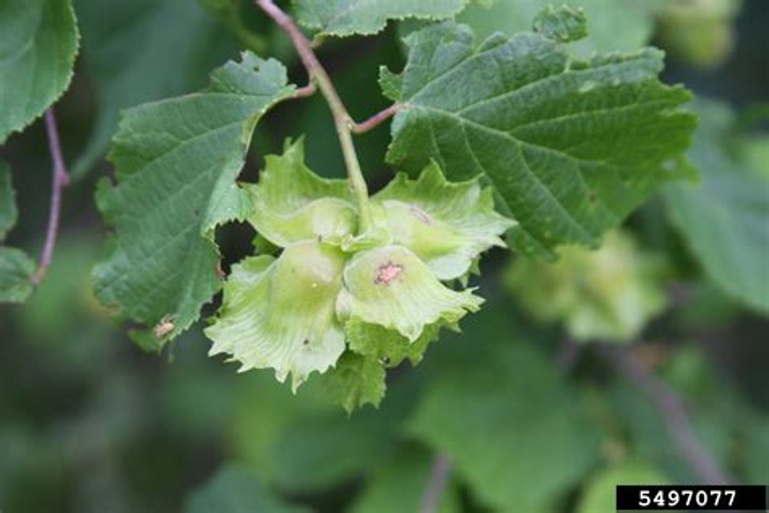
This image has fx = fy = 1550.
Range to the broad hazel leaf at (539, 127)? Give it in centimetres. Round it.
roughly 29cm
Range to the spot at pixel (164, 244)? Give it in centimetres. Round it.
roughly 29cm
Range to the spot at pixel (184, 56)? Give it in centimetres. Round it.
roughly 39cm
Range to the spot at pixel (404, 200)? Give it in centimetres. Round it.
roughly 28cm
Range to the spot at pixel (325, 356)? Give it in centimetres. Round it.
roughly 26cm
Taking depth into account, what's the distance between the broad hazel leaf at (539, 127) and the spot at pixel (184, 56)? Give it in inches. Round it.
roughly 5in
